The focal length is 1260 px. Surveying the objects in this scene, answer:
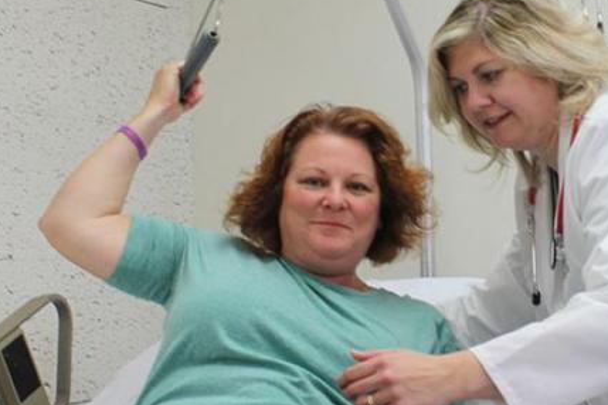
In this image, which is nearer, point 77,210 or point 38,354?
point 77,210

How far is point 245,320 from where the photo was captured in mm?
1791

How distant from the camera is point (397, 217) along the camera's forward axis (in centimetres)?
206

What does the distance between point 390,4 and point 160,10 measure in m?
0.88

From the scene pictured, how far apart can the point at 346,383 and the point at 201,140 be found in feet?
6.23

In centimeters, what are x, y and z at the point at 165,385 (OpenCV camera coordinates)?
(-19, 25, 179)

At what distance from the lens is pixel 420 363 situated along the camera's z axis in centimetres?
155

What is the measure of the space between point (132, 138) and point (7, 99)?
1016mm

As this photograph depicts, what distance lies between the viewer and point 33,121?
2925 mm

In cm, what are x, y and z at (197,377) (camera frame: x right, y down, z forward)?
(-14, 24, 177)

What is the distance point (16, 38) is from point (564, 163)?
1529mm

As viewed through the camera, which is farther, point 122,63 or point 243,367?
point 122,63

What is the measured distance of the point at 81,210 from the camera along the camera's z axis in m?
1.86

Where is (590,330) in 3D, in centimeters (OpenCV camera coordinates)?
(35, 16, 151)

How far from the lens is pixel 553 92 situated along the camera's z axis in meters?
1.85

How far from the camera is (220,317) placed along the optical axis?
70.4 inches

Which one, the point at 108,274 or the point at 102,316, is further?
the point at 102,316

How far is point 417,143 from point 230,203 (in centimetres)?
88

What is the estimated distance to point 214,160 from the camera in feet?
11.1

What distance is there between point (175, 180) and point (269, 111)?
314 mm

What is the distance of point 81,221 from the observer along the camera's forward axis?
186cm
